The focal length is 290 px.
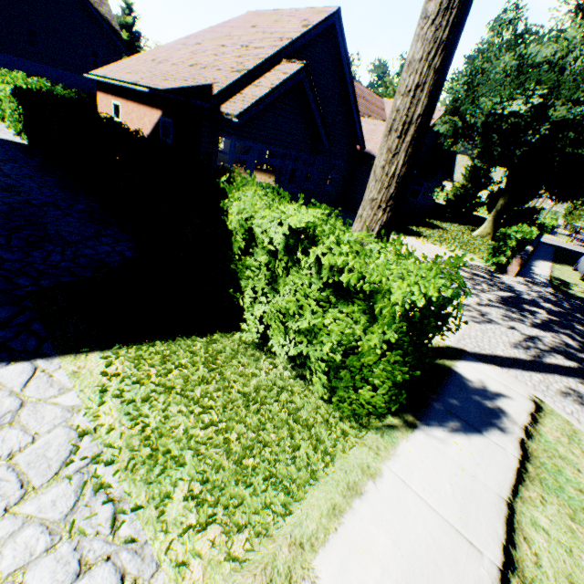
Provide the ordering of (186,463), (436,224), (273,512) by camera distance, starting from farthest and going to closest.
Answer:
(436,224) > (186,463) > (273,512)

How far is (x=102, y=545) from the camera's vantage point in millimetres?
2246

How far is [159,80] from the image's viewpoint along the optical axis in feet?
38.2

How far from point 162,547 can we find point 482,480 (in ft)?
11.4

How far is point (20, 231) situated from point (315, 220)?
6.53 m

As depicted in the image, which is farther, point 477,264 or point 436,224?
point 436,224

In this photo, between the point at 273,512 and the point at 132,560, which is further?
the point at 273,512

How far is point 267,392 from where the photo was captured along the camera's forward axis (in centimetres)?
387

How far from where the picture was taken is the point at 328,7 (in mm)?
11539

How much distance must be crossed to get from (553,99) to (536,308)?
42.3 ft

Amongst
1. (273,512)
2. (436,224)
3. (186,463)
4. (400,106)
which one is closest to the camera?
(273,512)

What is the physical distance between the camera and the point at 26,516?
2.28 metres

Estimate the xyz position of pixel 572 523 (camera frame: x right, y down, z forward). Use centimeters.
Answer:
(312, 257, 324)

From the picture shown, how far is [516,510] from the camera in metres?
3.21

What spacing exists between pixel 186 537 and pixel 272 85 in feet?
37.4

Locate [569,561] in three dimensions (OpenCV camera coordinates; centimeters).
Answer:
(274, 265, 288)

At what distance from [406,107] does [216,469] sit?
4532mm

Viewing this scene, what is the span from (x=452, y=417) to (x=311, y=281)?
2930mm

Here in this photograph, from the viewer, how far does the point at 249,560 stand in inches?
92.6

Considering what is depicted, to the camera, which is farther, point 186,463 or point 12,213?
point 12,213

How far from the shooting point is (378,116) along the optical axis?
2203cm

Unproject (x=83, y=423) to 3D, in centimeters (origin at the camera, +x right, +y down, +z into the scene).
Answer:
(-215, 136, 301)

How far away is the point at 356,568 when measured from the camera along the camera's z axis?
7.93ft
